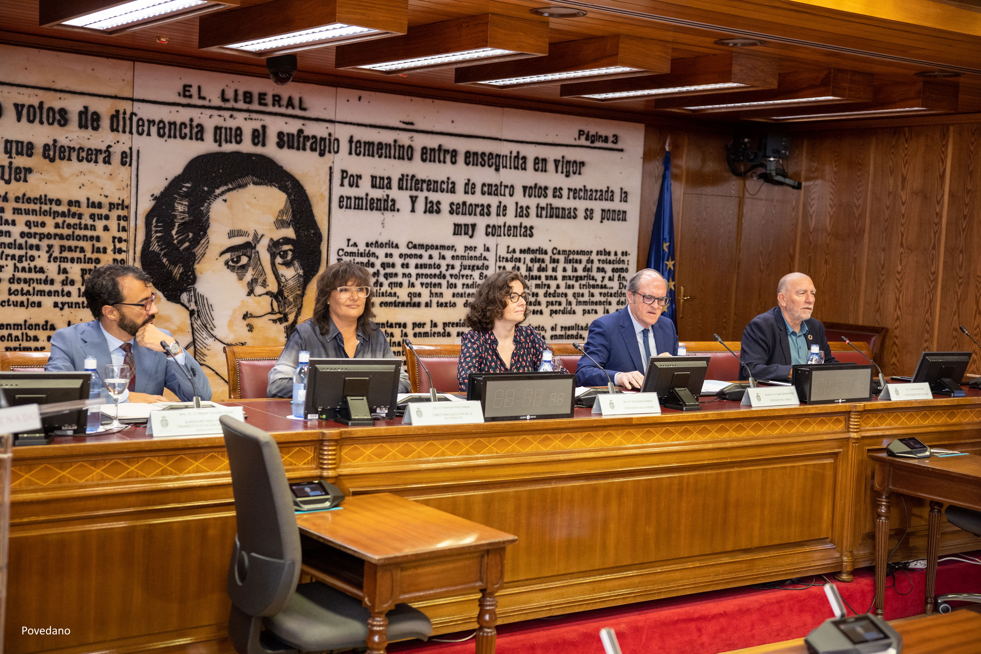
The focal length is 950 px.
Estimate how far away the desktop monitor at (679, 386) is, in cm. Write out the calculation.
Endpoints: (643, 382), (703, 382)
Real size ≈ 23.6 cm
Apparent size = 703 − 643 = 60 px
Distance = focal length × real size / apparent size = 950 × 23.6 / 60 = 373.7 cm
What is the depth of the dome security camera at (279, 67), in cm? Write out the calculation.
Endpoints: (266, 66), (297, 66)
Real size ≈ 15.9 cm
Apparent size = 297 − 266 = 31 px
Distance = focal length × real size / apparent size = 950 × 15.9 / 31 = 487.3 cm
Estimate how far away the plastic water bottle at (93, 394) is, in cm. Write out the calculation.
Endpoints: (92, 357), (94, 432)
Real size ≈ 23.1 cm
Apparent size = √((94 − 92)² + (432 − 357)²) = 75 px
Distance = focal length × real size / apparent size = 950 × 23.1 / 75 = 292.6 cm
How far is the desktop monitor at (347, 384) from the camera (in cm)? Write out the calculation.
Endpoints: (305, 388), (399, 388)
Real size ≈ 29.8 cm
Apparent size = 399 − 305 = 94 px
Distance = focal length × real size / apparent size = 950 × 29.8 / 94 = 301.2 cm
